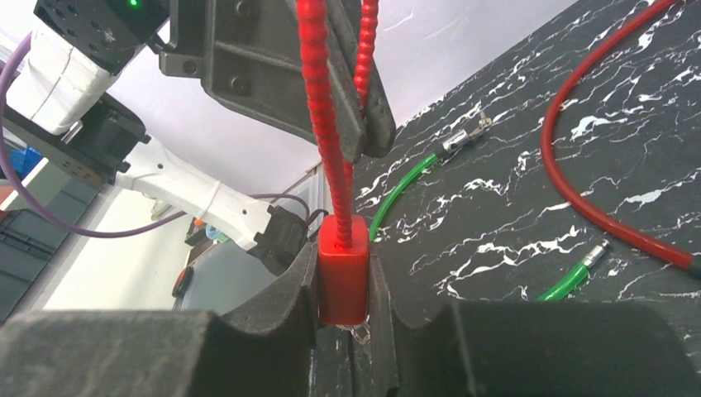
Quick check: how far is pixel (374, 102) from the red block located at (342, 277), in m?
approx. 0.064 m
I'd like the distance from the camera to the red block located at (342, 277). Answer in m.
approx. 0.128 m
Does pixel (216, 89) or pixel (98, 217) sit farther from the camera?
pixel (98, 217)
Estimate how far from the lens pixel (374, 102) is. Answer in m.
approx. 0.129 m
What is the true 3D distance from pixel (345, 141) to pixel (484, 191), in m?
approx. 0.400 m
